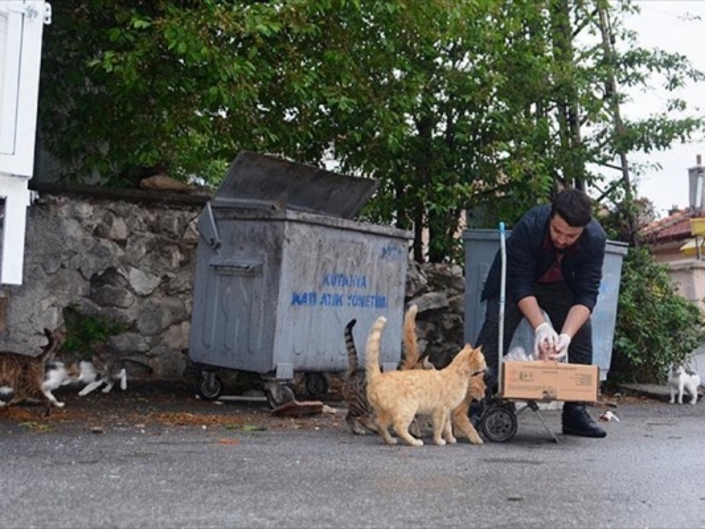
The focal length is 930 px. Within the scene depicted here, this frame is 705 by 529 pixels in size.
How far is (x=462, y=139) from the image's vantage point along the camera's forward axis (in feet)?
32.4

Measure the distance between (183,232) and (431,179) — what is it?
2.84m

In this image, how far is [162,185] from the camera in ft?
29.2

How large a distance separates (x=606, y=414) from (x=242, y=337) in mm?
3039

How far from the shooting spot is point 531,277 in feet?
19.4

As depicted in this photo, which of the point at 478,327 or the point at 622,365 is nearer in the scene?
the point at 478,327

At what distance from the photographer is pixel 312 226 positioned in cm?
735

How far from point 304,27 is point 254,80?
620mm

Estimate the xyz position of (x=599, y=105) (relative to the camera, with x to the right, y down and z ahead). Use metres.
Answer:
(2.73, -1.76, 10.27)

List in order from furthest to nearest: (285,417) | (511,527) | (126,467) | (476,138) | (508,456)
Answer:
1. (476,138)
2. (285,417)
3. (508,456)
4. (126,467)
5. (511,527)

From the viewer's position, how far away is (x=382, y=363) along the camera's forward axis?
26.0ft

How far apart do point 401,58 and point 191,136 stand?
2.37 m

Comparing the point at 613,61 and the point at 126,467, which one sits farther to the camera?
the point at 613,61

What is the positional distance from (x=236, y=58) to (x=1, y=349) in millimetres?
3004

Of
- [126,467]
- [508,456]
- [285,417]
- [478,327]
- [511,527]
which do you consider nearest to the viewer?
[511,527]

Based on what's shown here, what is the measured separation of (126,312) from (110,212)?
2.96ft

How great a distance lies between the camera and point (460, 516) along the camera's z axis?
343 centimetres

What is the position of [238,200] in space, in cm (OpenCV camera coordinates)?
(-95, -54, 783)

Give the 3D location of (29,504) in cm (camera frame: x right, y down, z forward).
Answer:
(-117, 87, 341)

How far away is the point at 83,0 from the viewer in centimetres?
810

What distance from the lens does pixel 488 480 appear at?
13.9ft

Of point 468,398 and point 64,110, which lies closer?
point 468,398

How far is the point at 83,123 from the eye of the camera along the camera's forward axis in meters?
8.43
